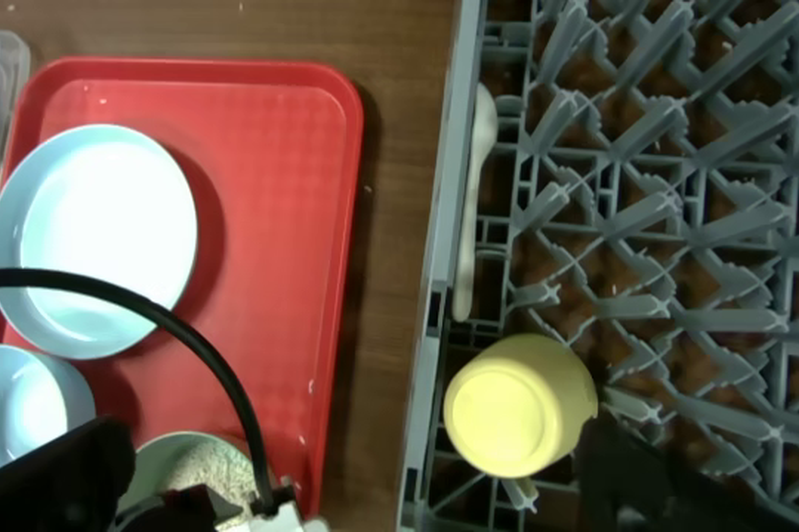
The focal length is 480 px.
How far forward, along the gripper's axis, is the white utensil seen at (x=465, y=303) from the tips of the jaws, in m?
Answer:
That'd be 0.203 metres.
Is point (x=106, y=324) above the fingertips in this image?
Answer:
Yes.
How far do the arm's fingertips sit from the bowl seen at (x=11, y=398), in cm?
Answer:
I'd put it at 40.3 centimetres.
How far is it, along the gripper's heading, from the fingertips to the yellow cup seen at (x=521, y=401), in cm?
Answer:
Around 10.9 centimetres forward.
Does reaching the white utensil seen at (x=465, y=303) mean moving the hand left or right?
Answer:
Right, no doubt.
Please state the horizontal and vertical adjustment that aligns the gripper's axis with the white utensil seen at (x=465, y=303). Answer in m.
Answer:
Move 0.073 metres right and 0.081 metres down.
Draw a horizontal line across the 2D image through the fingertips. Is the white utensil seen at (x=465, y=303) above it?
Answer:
Yes.
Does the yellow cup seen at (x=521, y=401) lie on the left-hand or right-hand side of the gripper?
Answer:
Right, no doubt.
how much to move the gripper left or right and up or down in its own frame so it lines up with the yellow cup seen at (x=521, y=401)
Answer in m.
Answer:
You'd move 0.081 metres right and 0.082 metres down.
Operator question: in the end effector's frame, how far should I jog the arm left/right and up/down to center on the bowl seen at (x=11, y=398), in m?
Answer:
Go 0.274 metres left and 0.185 metres down.
